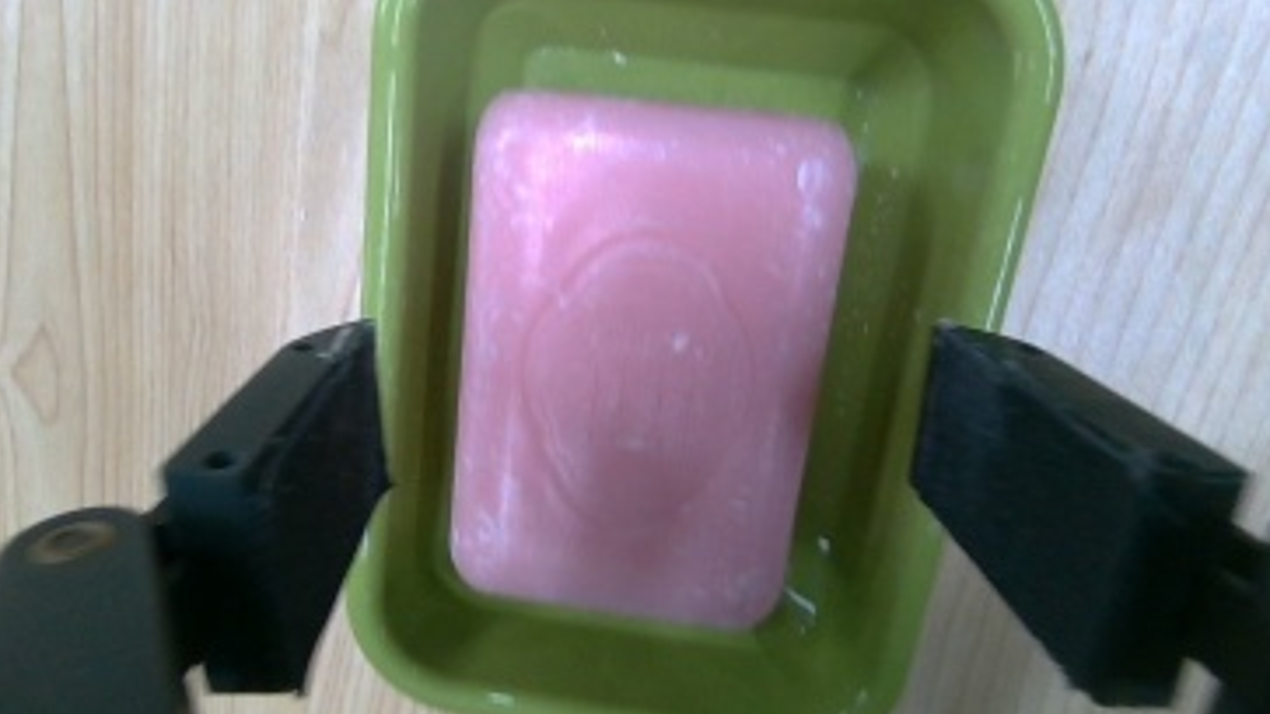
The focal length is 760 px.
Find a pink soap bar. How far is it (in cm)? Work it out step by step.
Pixel: (659, 211)
Opposite edges: (610, 609), (672, 105)
Apparent span = √((672 − 610)² + (609 − 105)²) = 508 px
True span ≈ 7.7 cm
Depth = focal length × true span / apparent span = 760 × 7.7 / 508 = 11.5 cm
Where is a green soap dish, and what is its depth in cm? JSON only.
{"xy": [879, 36], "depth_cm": 11.7}
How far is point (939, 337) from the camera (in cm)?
9.3
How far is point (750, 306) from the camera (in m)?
0.108
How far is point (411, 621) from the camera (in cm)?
13.0
